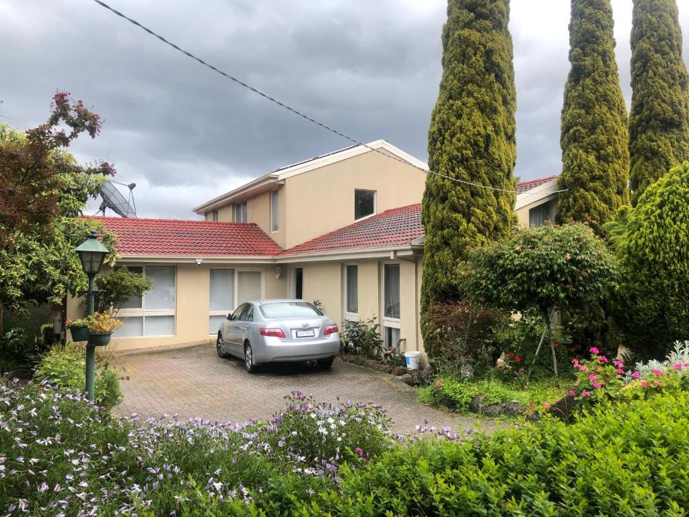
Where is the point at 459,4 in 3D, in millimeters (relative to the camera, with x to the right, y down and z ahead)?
(2518, -5575, 10602)

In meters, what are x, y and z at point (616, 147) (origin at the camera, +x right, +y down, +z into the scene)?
(6.59, -2.68, 11.70)

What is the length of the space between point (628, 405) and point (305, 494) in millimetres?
2923

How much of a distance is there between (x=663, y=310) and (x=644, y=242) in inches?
41.8

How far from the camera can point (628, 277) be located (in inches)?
305

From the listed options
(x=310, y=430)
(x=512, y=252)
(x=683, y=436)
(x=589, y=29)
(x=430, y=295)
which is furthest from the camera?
(x=589, y=29)

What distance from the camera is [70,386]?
691 centimetres

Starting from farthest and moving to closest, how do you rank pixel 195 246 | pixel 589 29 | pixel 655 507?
pixel 195 246 → pixel 589 29 → pixel 655 507

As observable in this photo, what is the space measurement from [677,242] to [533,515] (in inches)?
256

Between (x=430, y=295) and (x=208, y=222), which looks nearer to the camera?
(x=430, y=295)

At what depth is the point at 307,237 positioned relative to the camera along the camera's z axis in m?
17.1

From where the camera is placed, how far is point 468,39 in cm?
1029

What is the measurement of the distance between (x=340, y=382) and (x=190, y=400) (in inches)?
115

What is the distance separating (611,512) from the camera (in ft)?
6.95

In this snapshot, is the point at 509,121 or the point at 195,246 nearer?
the point at 509,121

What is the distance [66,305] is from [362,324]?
26.8ft

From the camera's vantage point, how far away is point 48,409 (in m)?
4.30

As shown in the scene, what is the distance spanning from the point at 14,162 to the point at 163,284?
32.4ft

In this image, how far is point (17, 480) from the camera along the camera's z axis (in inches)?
128

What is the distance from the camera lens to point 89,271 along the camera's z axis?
680cm

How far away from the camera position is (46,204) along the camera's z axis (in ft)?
18.5

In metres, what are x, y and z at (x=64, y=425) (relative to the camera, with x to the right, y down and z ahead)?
(-2.39, 1.42, 4.12)

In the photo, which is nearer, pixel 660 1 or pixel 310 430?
pixel 310 430
